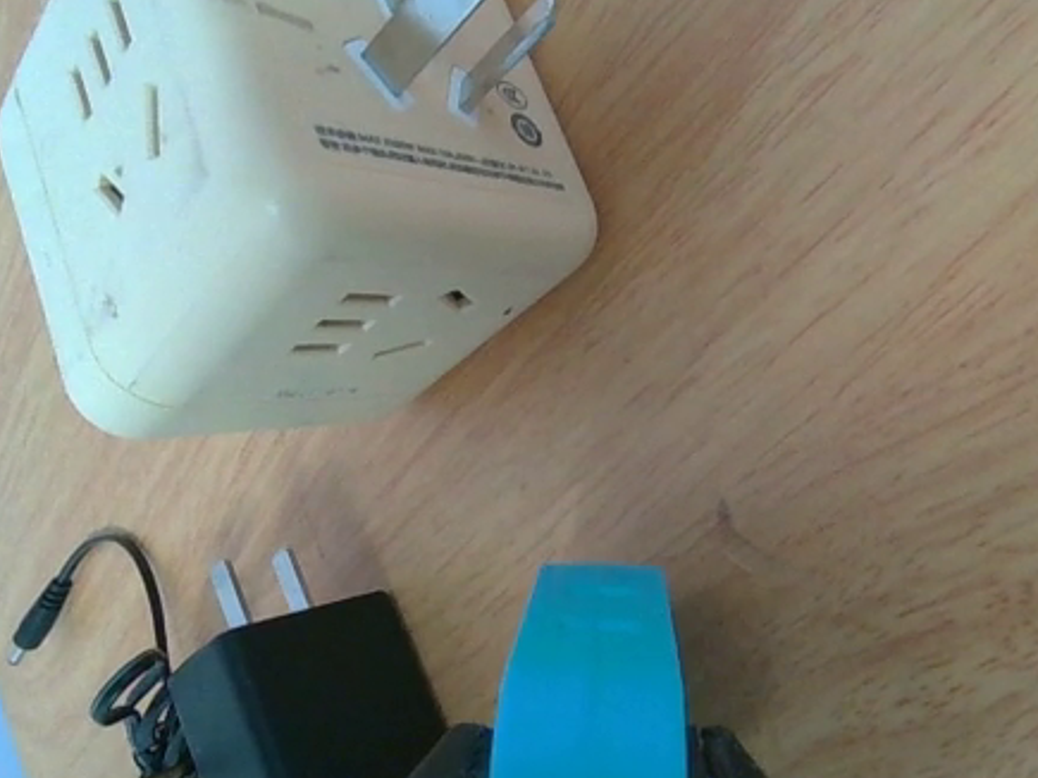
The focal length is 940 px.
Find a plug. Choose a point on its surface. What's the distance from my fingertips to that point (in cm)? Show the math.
Where the fingertips would meet: at (592, 774), depth ≈ 9.5 cm
Plug: at (237, 192), depth ≈ 9.6 cm
Forward = object depth − fingertip depth = 9.6 − 9.5 = 0.1 cm
Right of the fingertips ≈ -3.6 cm
Down from the fingertips ≈ -6.0 cm
Distance = √(forward² + right² + down²) = √(0.1² + (-3.6)² + (-6.0)²) = 7.0 cm
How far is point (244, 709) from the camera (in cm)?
14.7
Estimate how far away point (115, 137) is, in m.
0.108
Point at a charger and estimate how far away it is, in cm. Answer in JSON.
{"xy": [297, 714], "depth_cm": 15.0}
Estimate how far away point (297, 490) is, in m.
0.193
